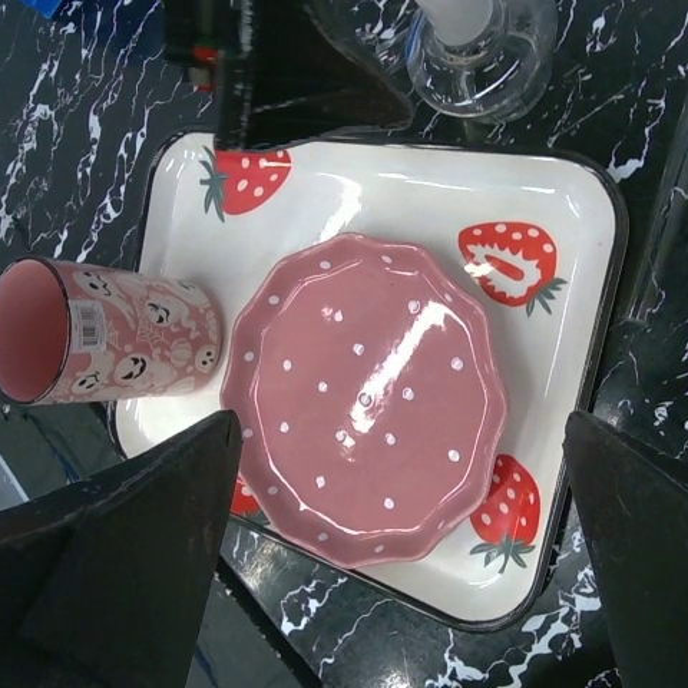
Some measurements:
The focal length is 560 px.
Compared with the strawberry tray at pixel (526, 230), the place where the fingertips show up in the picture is lower.
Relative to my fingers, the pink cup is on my left.
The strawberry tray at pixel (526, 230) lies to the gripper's right.
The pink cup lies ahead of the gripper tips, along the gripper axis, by 0.12m.
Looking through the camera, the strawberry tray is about 0.31m away.
